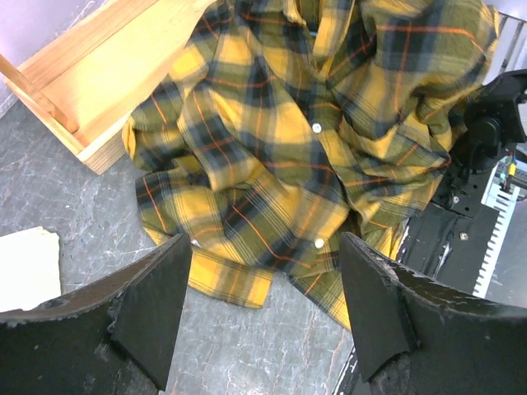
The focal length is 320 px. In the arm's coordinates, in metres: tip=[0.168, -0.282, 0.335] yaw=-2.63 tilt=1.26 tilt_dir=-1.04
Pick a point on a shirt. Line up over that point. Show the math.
Shirt: pixel (295, 129)
Where the gripper would land: (277, 295)
Gap right in the image ≈ 0.027 m
Gap up in the image ≈ 0.182 m
Image right, in the arm's axes = (cos(yaw), sin(yaw)) = (cos(-2.63), sin(-2.63)) = (-0.872, -0.490)
Image up, in the arm's axes = (-sin(yaw), cos(yaw)) = (0.490, -0.872)
Move = gap right * image right + gap up * image up = 0.027 * (-0.872, -0.490) + 0.182 * (0.490, -0.872) = (0.066, -0.172) m
Goal = tip + move = (0.168, -0.282) + (0.066, -0.172) = (0.234, -0.454) m
Length of the move = sqrt(0.066^2 + (-0.172)^2) = 0.184 m
Already lined up (within 0.02 m)? 0.184 >= 0.02, so no
